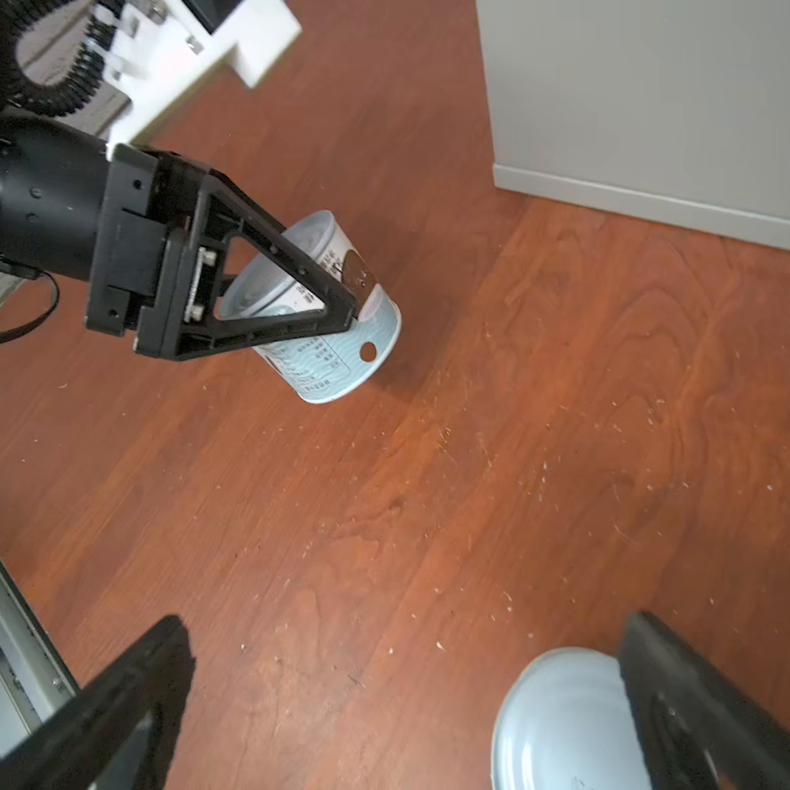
**Tell me the distance between the camera and the gripped teal can at (325,369). Use inches. Digits only.**
8.8

**How much do the fingers need to go left or right to get in line with the gripped teal can at (325,369)? Use inches.**
left: 1.4

